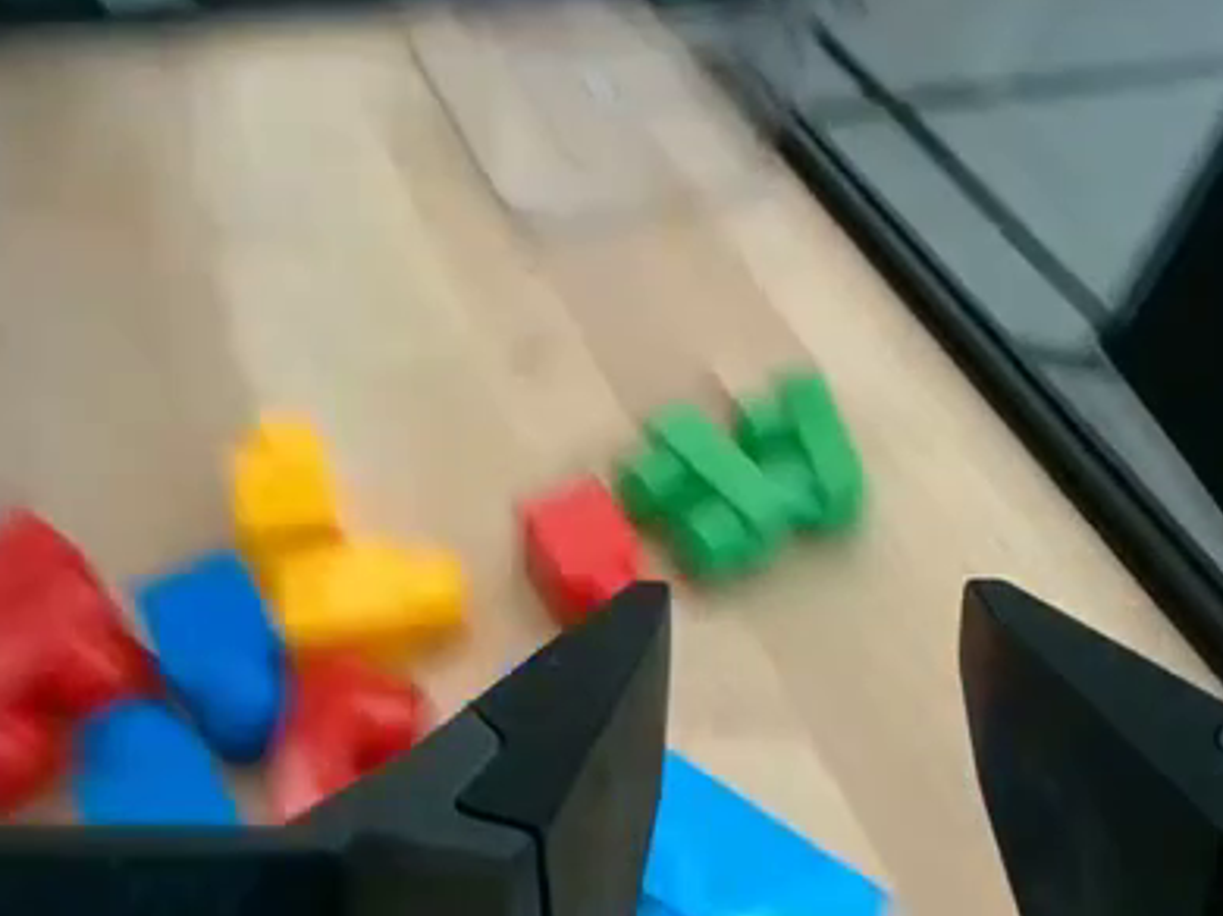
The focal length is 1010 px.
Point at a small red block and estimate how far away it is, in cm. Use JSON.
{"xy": [581, 550], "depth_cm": 34.1}
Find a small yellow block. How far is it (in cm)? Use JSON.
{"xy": [368, 594], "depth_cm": 31.9}
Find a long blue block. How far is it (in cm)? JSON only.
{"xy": [205, 619], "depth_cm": 30.4}
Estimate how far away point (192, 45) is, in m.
0.574
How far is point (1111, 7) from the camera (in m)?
3.029
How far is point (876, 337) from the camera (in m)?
0.490
